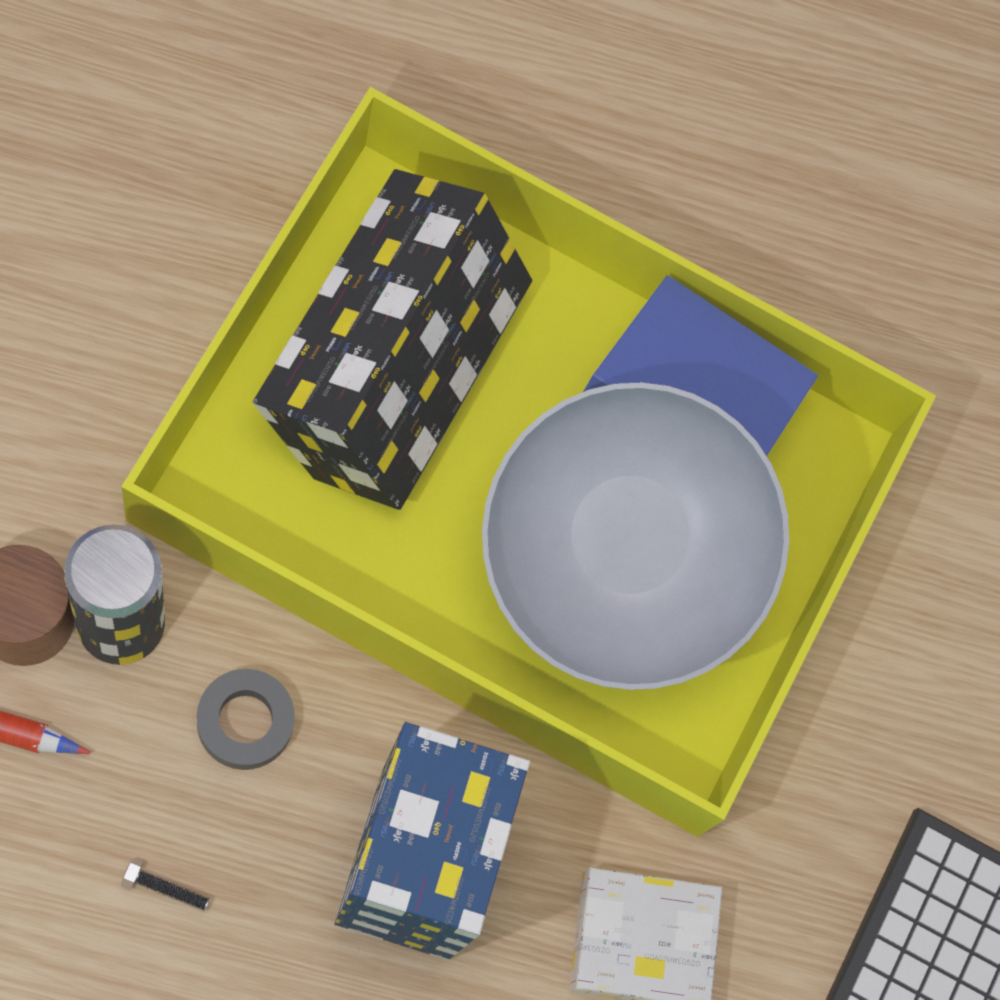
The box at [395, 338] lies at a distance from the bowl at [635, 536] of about 0.19 m.
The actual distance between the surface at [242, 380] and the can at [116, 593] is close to 0.23 m.
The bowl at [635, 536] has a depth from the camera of 1.37 m.
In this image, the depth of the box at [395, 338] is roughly 1.33 m.
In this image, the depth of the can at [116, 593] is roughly 1.25 m.
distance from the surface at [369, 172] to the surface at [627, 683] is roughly 0.39 m
